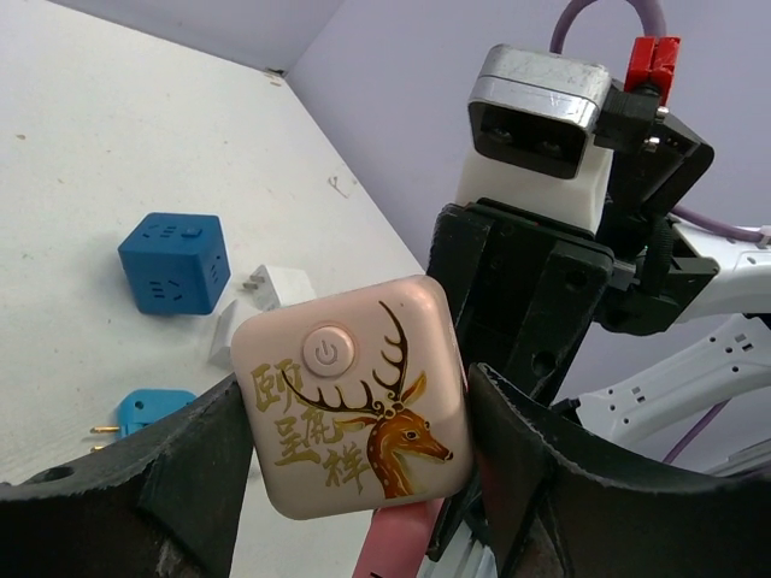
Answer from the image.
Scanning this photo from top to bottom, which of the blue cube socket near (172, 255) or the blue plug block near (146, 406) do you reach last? the blue plug block
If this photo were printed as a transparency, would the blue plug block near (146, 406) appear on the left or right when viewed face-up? left
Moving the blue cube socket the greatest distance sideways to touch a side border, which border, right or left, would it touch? right
